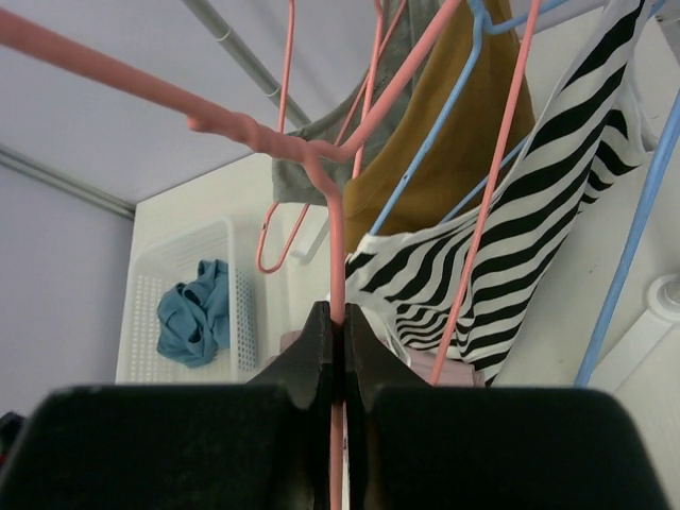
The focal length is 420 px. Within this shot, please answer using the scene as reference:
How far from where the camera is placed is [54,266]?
0.88m

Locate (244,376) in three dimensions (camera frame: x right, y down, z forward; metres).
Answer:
(-0.157, 0.185, 0.656)

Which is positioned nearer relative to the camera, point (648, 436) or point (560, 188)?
point (560, 188)

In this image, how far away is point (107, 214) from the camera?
102.6cm

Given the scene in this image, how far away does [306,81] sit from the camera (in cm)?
73.5

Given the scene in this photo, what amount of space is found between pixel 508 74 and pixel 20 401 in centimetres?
95.2

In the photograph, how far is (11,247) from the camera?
0.81m

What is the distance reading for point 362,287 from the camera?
277 mm

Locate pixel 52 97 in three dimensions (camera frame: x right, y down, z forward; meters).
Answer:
(-0.508, -0.283, 0.715)

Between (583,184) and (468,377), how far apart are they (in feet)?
0.84

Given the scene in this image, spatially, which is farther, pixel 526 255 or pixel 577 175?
pixel 526 255

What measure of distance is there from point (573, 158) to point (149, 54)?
25.20 inches

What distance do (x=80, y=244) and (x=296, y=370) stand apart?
3.421ft

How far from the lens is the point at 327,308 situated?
0.14 metres

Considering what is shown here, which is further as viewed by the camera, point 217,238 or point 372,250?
point 217,238

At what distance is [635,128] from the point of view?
13.69 inches

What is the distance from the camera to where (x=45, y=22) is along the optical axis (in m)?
0.59
